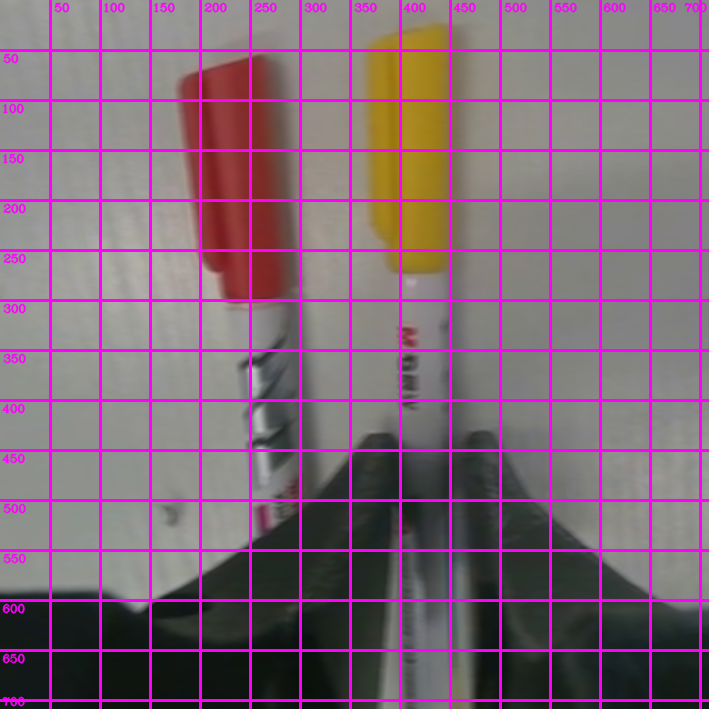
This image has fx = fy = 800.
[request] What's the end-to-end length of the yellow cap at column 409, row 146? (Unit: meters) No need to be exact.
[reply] 0.04 metres
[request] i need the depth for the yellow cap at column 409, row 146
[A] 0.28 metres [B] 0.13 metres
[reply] B
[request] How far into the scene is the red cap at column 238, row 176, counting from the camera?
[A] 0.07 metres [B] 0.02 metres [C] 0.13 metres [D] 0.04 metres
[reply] C
